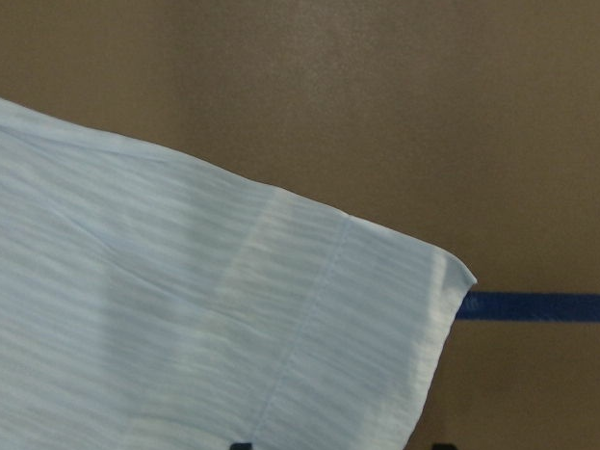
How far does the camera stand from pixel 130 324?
15.7 centimetres

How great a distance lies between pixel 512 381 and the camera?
0.508 feet

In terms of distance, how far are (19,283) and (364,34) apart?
153 mm

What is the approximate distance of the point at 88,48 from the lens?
0.535 ft

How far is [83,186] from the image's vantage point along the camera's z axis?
0.160 m

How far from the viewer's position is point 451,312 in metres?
0.156

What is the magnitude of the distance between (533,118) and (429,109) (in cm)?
3.8

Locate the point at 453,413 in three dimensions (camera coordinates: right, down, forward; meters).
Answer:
(0.053, 0.066, 0.154)

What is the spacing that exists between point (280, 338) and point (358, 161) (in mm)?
69

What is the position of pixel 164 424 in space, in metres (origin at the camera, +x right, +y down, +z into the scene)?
(-0.047, 0.069, 0.155)

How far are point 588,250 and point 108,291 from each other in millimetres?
171

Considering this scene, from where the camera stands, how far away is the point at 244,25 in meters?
0.163

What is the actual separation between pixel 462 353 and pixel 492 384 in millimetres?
15

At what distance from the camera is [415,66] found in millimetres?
162

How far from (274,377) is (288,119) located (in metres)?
0.091

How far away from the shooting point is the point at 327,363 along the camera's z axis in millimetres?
156

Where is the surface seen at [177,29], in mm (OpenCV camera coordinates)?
(-45, -72, 163)

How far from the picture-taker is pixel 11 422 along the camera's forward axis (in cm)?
15.6
